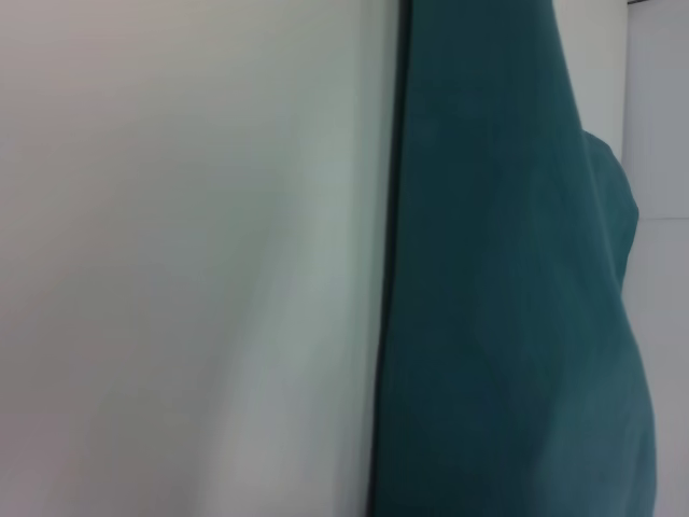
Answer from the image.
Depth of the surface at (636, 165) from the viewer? approximately 886 millimeters
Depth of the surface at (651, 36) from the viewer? approximately 966 millimeters
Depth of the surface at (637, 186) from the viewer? approximately 871 millimeters
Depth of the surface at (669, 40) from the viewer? approximately 950 millimeters
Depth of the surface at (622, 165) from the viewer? approximately 897 millimeters
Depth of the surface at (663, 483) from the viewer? approximately 696 millimeters
